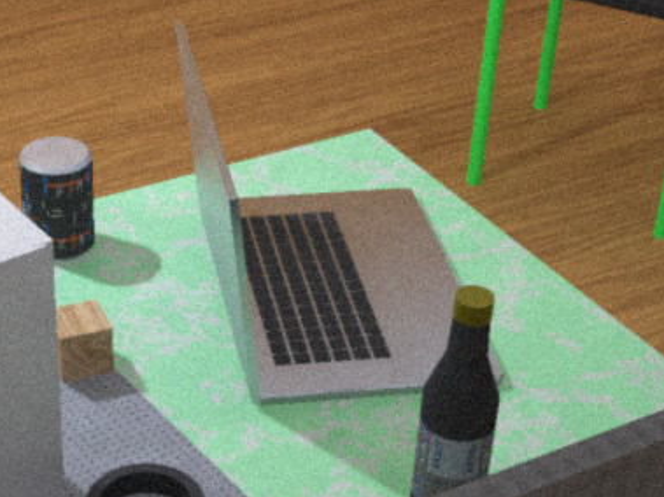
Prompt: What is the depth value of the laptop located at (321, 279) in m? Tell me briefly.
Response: 1.57 meters or so.

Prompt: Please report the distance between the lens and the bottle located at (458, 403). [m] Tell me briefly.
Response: Close to 1.20 meters.

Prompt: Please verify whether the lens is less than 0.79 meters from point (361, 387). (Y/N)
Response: N.

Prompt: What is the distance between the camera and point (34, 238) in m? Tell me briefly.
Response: Around 1.16 meters.

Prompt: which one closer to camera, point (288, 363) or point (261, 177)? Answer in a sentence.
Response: Point (288, 363) is in front.

